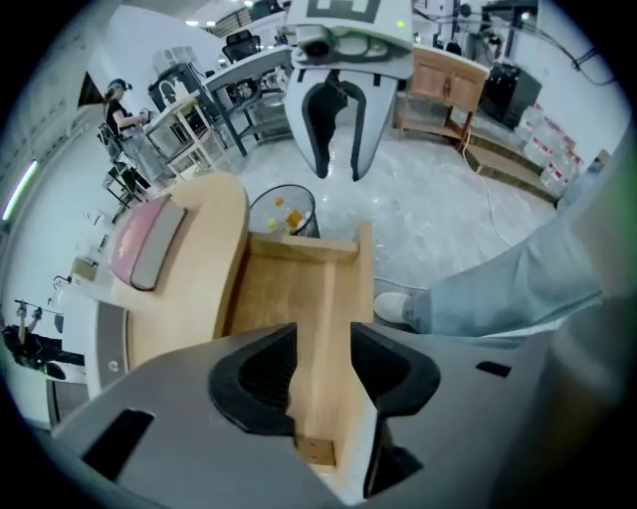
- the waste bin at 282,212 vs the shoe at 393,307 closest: the shoe
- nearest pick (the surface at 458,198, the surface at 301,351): the surface at 301,351
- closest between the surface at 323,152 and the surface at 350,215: the surface at 323,152
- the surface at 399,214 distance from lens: 27.4 in
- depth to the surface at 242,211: 8.0 in
